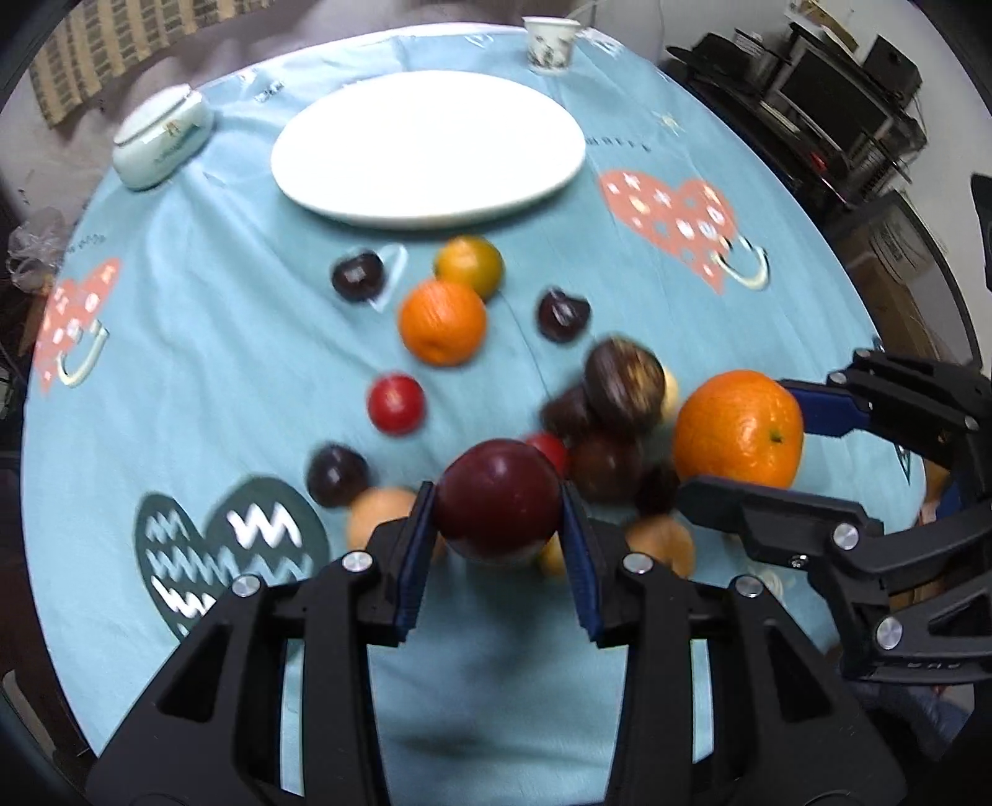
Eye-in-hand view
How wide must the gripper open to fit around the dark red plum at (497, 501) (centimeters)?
Somewhere near 3.6 cm.

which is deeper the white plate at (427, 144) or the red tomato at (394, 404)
Farther: the white plate

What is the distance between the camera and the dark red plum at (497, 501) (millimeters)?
It's about 97 mm away.

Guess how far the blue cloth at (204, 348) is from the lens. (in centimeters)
Roughly 19.0 cm from the viewpoint.

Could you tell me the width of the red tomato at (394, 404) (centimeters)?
Just about 2.8 cm.

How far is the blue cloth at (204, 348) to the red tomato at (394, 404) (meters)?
Roughly 0.145 m in a straight line.

